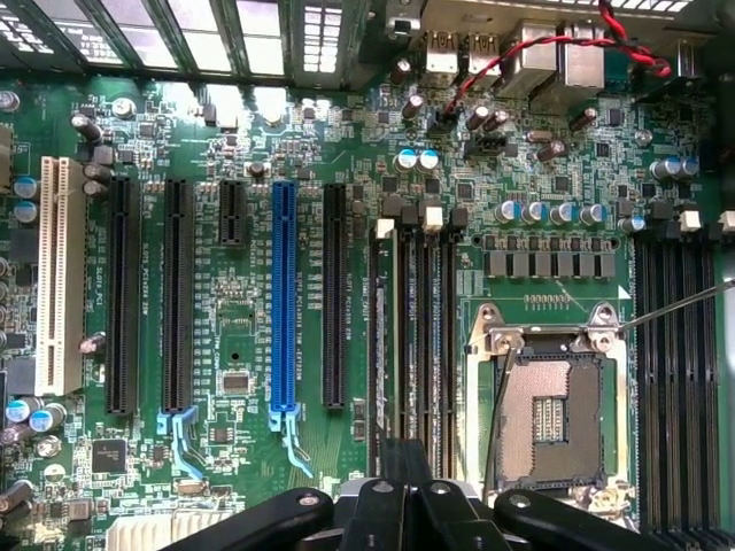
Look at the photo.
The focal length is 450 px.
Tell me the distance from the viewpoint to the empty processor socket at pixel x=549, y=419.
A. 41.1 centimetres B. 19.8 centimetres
B. 19.8 centimetres
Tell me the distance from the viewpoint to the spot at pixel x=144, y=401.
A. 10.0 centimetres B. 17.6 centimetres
B. 17.6 centimetres
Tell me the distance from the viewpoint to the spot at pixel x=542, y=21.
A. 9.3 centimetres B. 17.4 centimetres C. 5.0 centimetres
B. 17.4 centimetres
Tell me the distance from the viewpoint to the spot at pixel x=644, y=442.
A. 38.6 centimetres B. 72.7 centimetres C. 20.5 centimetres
C. 20.5 centimetres
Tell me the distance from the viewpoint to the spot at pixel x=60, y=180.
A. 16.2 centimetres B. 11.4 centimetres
A. 16.2 centimetres
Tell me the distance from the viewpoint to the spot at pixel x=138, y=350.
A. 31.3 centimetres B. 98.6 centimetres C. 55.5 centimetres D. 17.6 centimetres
D. 17.6 centimetres
